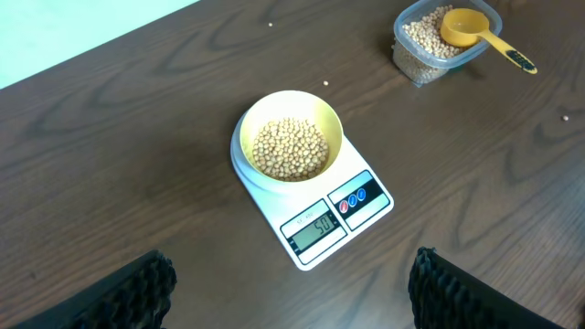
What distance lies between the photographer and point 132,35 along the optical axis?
1.633 ft

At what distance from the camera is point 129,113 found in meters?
0.439

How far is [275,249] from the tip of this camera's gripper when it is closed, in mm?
290

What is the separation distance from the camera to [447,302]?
80mm

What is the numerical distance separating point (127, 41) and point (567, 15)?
81.7cm

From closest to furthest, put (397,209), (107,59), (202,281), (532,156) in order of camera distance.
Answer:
(202,281) → (397,209) → (532,156) → (107,59)

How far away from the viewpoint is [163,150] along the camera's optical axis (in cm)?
42.0

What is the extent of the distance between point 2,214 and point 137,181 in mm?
167

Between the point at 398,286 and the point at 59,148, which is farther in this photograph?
the point at 59,148

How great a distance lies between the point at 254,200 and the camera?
380mm

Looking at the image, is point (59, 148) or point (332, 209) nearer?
point (332, 209)

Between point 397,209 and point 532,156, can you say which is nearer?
point 397,209

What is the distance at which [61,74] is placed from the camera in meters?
0.460

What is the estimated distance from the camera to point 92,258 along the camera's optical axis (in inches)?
14.16

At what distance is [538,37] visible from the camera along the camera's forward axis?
21.51 inches

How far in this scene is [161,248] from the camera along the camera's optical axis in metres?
0.369

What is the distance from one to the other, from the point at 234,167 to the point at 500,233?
1.210 feet

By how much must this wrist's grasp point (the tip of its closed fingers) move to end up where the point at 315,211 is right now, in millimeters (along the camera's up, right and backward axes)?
(-25, 27, -280)

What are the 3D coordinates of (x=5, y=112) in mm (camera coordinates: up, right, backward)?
(76, -424, -430)

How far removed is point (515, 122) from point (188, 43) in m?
0.548

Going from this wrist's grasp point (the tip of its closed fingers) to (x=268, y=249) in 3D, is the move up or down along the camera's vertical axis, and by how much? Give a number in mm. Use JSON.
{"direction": "down", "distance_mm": 72}

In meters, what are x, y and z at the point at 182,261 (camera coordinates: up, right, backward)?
(-0.119, -0.139, -0.364)

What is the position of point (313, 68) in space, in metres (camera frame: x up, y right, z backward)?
(0.160, 0.031, -0.489)

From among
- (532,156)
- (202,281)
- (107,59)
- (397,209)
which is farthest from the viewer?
(107,59)

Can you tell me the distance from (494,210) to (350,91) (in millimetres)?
269

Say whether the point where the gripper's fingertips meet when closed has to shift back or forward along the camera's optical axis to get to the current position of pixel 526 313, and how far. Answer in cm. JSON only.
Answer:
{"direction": "back", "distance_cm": 3.5}

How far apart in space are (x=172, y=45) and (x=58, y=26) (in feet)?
0.510
